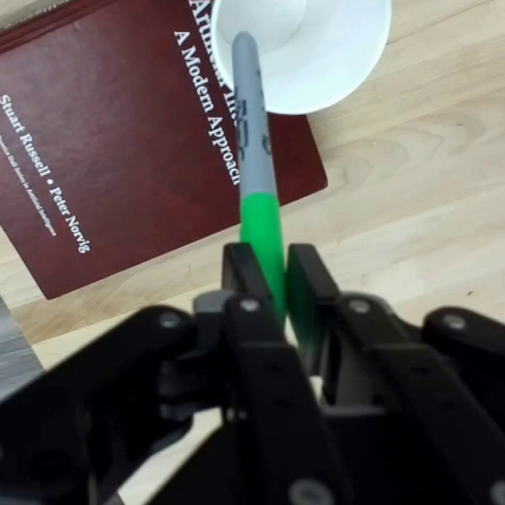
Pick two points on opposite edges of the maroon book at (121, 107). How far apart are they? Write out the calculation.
Physical span ≈ 19.3 cm
Endpoints: (73, 0), (184, 244)
Span in the image = √((184 − 73)² + (244 − 0)²) = 268 px
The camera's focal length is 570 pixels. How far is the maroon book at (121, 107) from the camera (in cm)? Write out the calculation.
Depth = focal length × physical span ÷ span in the image = 570 × 19.3 ÷ 268 = 41.0 cm
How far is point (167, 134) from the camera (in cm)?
41.3
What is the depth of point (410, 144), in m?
0.465
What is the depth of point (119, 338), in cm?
11.3
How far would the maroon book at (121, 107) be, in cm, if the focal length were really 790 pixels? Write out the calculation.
Depth = focal length × physical span ÷ span in the image = 790 × 19.3 ÷ 268 = 56.9 cm
